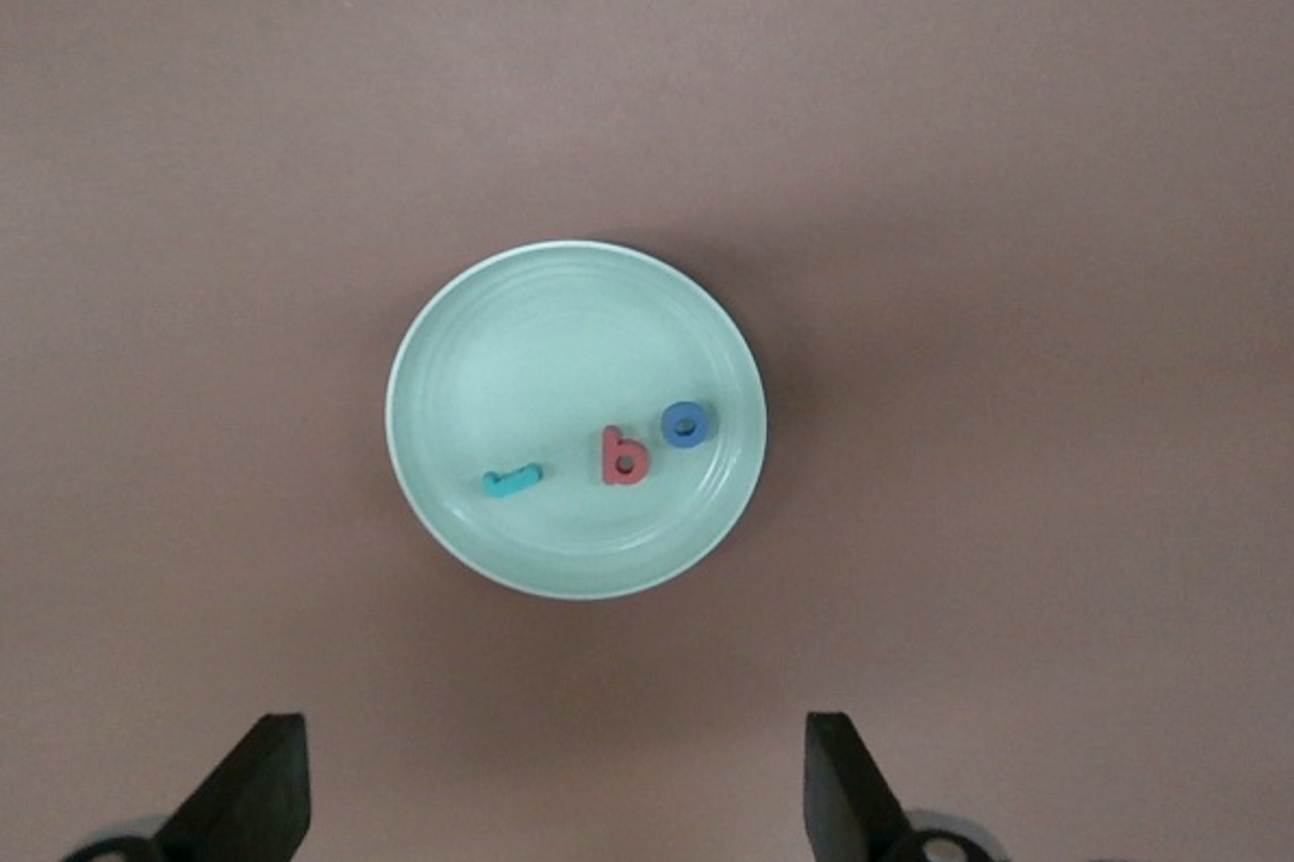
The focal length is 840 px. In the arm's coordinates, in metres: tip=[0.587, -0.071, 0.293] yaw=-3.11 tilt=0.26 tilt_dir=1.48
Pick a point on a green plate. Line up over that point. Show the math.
Green plate: at (541, 341)
Spot straight below the gripper: (609, 337)
Gap right in the image ≈ -0.036 m
Gap up in the image ≈ -0.002 m
Image right, in the arm's axes = (cos(yaw), sin(yaw)) = (cos(-3.11), sin(-3.11)) = (-1.000, -0.032)
Image up, in the arm's axes = (-sin(yaw), cos(yaw)) = (0.032, -1.000)
Move = gap right · image right + gap up · image up = -0.036 · (-1.000, -0.032) + (-0.002) · (0.032, -1.000) = (0.036, 0.003) m
New position = tip + move = (0.587, -0.071) + (0.036, 0.003) = (0.623, -0.068) m
Distance to move = √(0.036² + 0.003²) = 0.036 m
Lined up already (within 0.02 m)? 0.036 ≥ 0.02, so no
